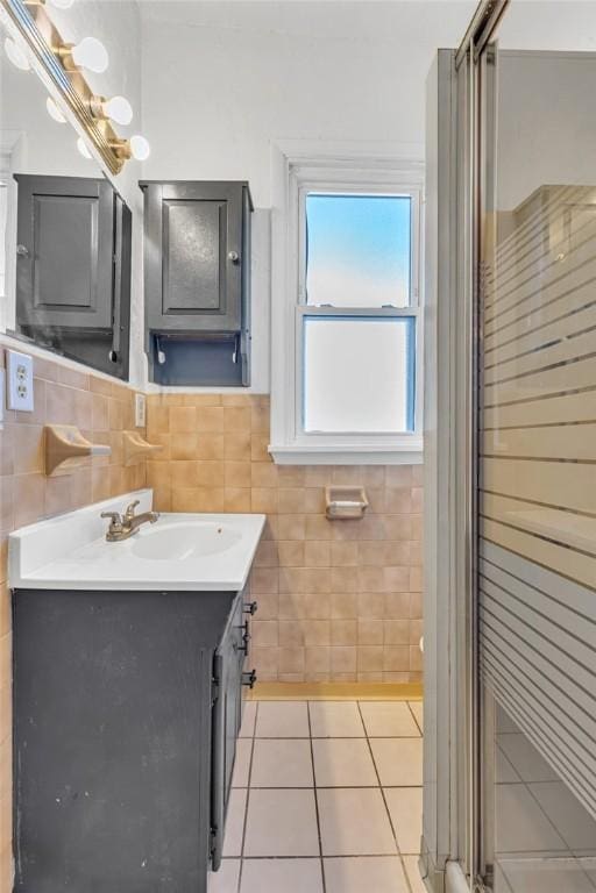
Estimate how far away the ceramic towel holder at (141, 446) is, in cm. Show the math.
Opposite edges: (123, 448), (162, 448)
True size ≈ 14.8 cm
Apparent size = 162 − 123 = 39 px
Focal length ≈ 450 px
Distance = focal length × true size / apparent size = 450 × 14.8 / 39 = 170.8 cm
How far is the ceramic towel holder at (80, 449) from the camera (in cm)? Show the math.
Opposite edges: (43, 450), (110, 450)
True size ≈ 17.4 cm
Apparent size = 110 − 43 = 67 px
Distance = focal length × true size / apparent size = 450 × 17.4 / 67 = 116.9 cm
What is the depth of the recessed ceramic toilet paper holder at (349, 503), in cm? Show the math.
Opposite edges: (325, 503), (368, 503)
True size ≈ 18.9 cm
Apparent size = 368 − 325 = 43 px
Distance = focal length × true size / apparent size = 450 × 18.9 / 43 = 197.8 cm
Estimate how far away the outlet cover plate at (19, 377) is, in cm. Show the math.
Opposite edges: (19, 351), (20, 411)
True size ≈ 13.9 cm
Apparent size = √((20 − 19)² + (411 − 351)²) = 60 px
Distance = focal length × true size / apparent size = 450 × 13.9 / 60 = 104.2 cm
